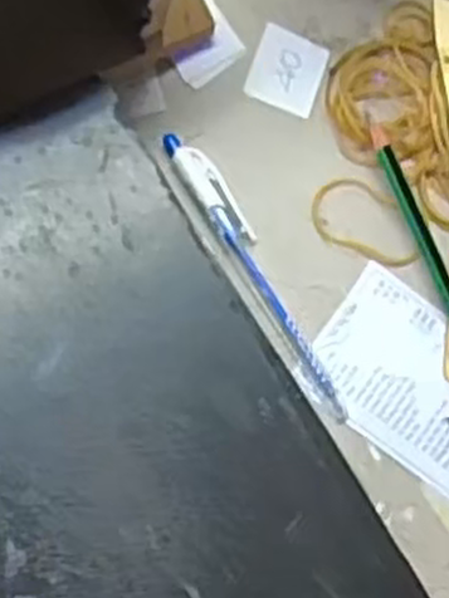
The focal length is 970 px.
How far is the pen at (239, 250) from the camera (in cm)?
40.8
